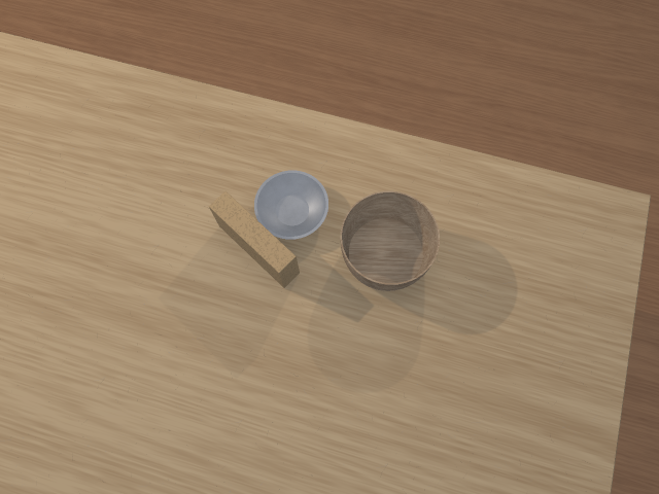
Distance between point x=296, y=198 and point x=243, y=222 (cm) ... 13.7 centimeters
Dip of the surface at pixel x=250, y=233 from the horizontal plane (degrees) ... 0°
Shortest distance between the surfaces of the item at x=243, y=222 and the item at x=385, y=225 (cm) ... 6.9 centimeters
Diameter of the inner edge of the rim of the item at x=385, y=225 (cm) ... 14.5 centimeters
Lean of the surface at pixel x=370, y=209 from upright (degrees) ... 9°
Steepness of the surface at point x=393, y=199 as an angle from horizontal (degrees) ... 87°
